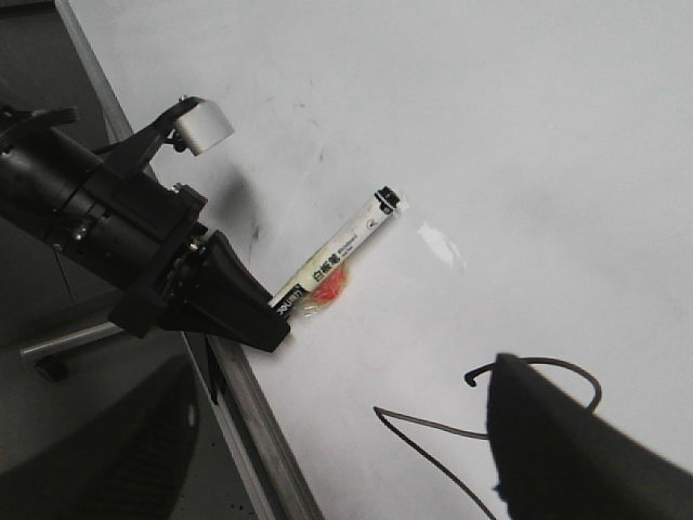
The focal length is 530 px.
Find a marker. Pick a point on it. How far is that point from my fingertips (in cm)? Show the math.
Where the fingertips would meet: at (353, 392), depth: about 11.7 cm
Marker: at (381, 206), depth: about 30.6 cm
Ahead = object depth - fingertip depth = 30.6 - 11.7 = 18.9 cm
Right of the fingertips: about 1.7 cm
Down from the fingertips: about -5.6 cm
Distance = sqrt(ahead^2 + right^2 + down^2) = sqrt(18.9^2 + 1.7^2 + (-5.6)^2) = 19.8 cm
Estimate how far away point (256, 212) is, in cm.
39.5
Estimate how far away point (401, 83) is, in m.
0.35
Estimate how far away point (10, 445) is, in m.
1.14
